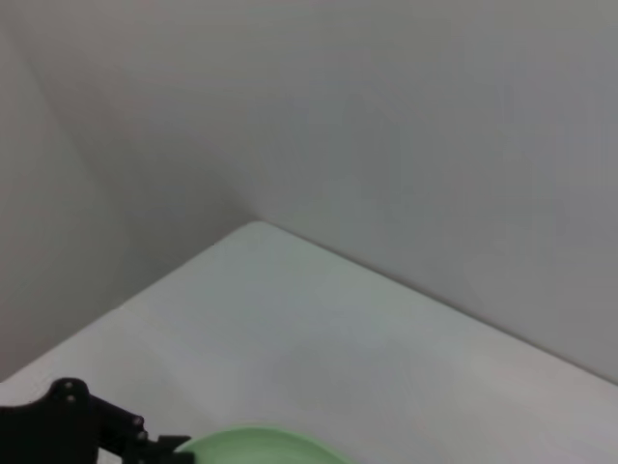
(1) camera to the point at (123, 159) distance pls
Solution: 100.5 cm
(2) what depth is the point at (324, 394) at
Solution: 52.9 cm
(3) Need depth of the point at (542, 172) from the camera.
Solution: 41.1 cm
